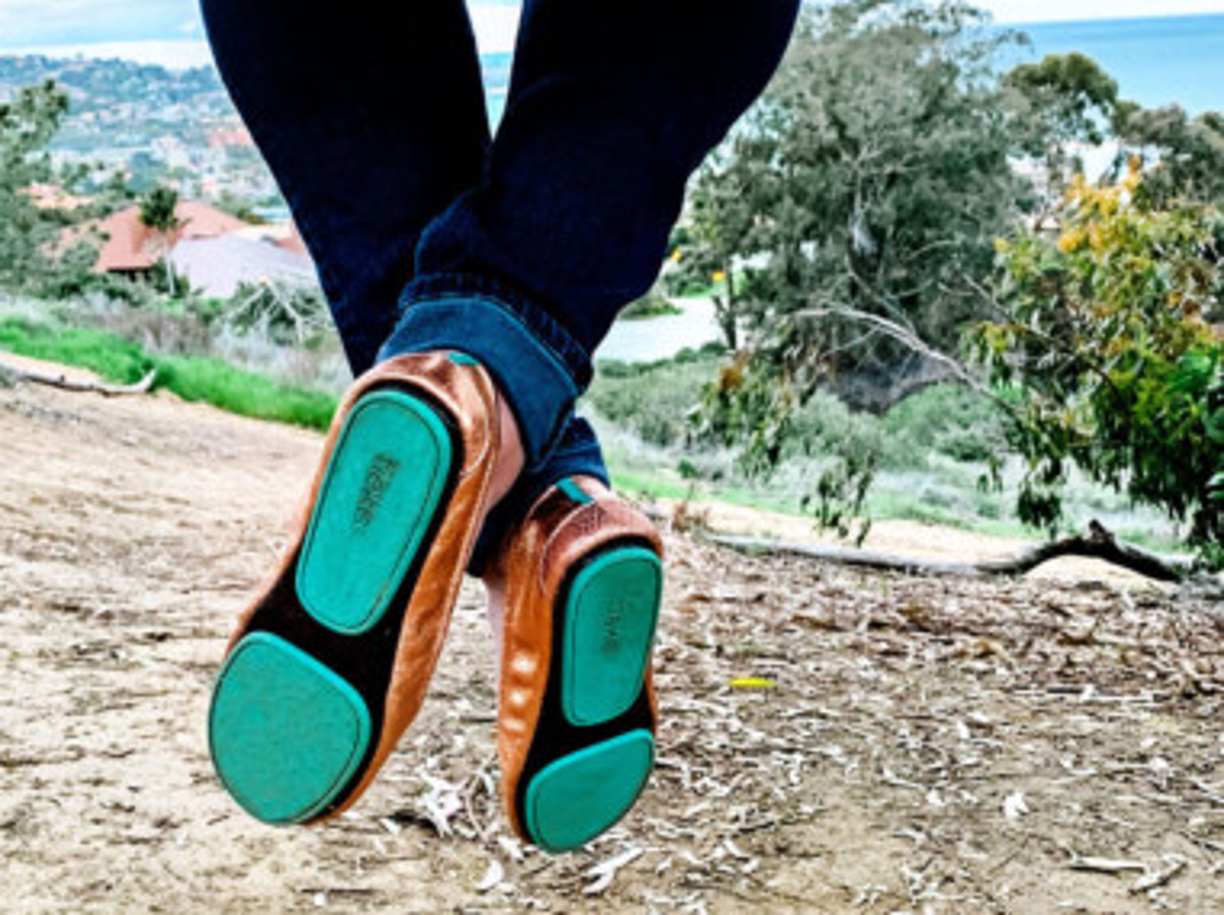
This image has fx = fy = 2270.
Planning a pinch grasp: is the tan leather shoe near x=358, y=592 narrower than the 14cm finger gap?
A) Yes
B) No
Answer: A
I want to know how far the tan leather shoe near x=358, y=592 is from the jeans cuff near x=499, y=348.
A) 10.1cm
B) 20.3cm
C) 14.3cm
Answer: C
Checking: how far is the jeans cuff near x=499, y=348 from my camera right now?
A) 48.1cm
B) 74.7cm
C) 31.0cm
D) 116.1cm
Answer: D
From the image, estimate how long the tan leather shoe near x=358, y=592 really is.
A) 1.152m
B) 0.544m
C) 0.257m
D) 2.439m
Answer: C
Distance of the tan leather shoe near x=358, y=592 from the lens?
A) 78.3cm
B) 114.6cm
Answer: B
